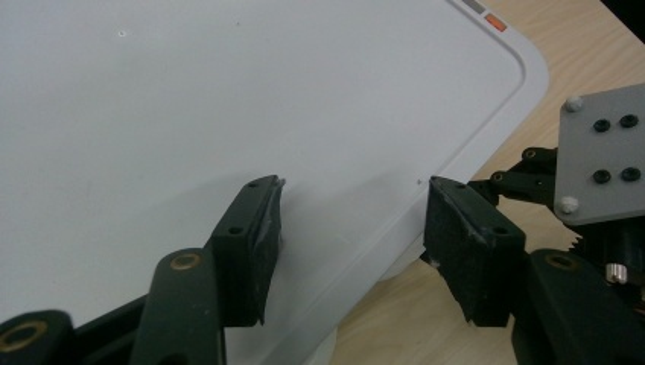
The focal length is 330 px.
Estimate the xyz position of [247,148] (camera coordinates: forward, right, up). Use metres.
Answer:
(0.149, -0.034, 0.016)

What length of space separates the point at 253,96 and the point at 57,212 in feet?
0.308

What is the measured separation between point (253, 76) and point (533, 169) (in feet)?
0.566

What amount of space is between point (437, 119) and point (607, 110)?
0.066 m

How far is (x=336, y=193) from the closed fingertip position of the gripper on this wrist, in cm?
2.8

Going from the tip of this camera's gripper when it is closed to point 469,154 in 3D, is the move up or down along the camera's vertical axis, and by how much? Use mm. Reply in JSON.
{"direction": "up", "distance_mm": 21}

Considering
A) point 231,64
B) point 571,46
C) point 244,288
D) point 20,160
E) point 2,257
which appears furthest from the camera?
point 571,46

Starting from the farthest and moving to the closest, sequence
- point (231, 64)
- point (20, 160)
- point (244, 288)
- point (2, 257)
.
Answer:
point (231, 64)
point (20, 160)
point (2, 257)
point (244, 288)

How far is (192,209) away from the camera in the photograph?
0.429ft

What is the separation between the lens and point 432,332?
0.260 metres

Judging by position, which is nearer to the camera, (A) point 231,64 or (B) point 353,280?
(B) point 353,280

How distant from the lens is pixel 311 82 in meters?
0.167

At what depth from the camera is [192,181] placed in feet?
0.451

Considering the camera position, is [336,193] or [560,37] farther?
[560,37]

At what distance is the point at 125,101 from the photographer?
0.509 feet

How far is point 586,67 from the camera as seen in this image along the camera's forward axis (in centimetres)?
36.4

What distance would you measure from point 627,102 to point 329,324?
14.2 cm

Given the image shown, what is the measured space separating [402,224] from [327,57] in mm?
97

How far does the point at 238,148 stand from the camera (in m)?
0.149

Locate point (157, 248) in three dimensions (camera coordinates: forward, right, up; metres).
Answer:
(0.119, -0.060, -0.024)

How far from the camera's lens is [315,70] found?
6.69 inches

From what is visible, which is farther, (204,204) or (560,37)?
(560,37)

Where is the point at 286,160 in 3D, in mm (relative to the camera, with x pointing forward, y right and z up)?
(148, -16, 10)

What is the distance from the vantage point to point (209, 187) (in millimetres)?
137

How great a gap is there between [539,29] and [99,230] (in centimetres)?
46.0

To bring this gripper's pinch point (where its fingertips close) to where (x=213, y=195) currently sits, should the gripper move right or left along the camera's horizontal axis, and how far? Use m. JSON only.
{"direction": "left", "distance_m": 0.054}

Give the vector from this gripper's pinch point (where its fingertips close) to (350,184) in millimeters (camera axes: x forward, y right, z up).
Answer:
(31, 3, 7)
